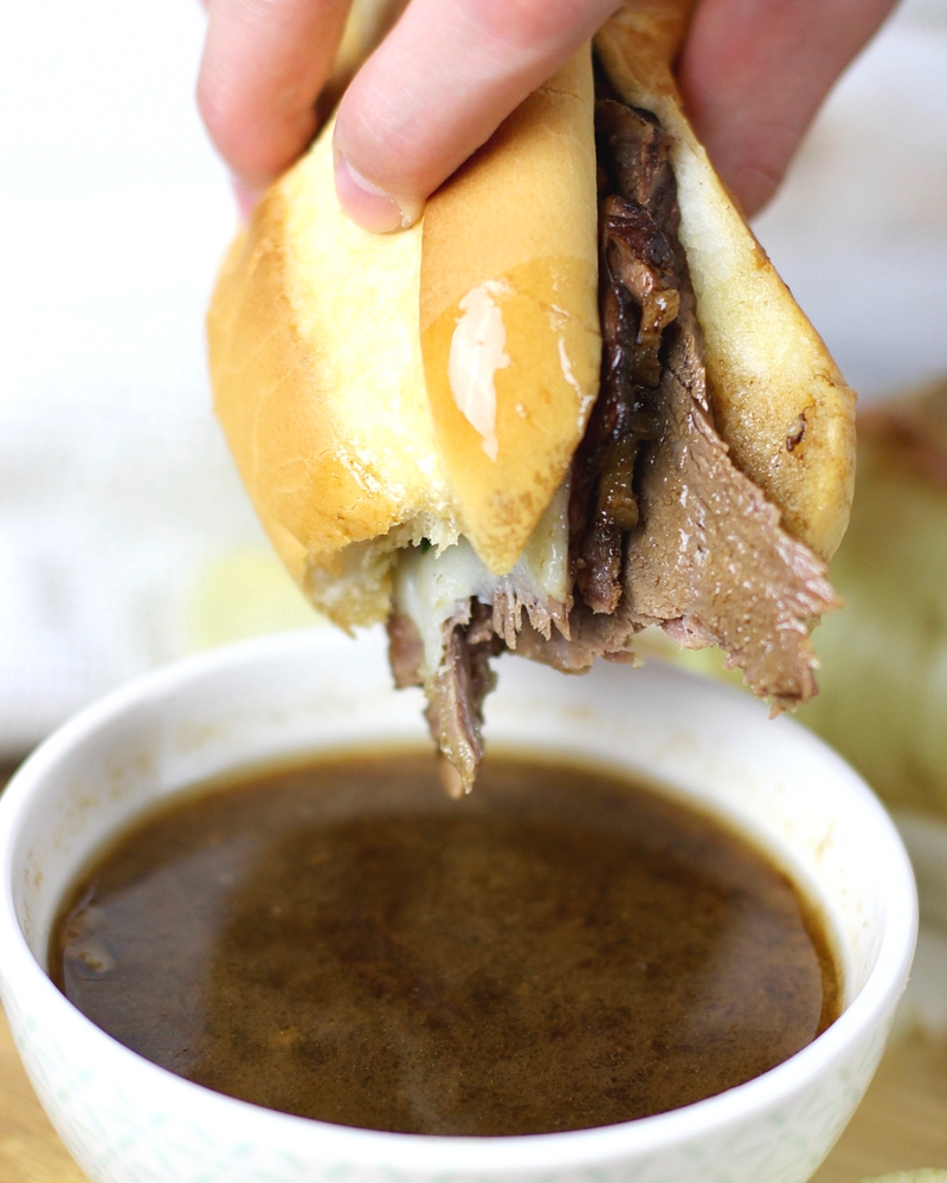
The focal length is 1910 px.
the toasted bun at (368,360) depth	24.0 centimetres.
